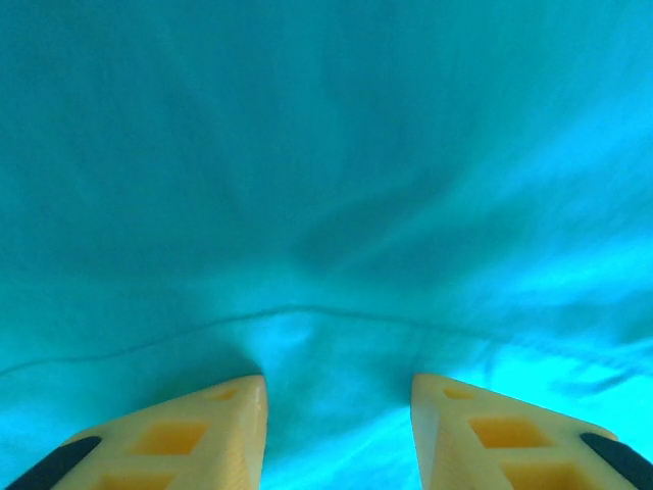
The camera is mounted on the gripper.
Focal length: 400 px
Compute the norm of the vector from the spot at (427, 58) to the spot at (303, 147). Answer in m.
Looks like 0.025 meters.

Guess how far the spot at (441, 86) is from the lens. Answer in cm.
It's roughly 6.7 centimeters from the lens.

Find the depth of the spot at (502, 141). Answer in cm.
I'd estimate 7.4 centimeters.

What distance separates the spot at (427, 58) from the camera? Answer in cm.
Its depth is about 6.4 centimeters.

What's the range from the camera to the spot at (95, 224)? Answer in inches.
2.9 inches.

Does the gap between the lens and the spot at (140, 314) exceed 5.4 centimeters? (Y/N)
Y

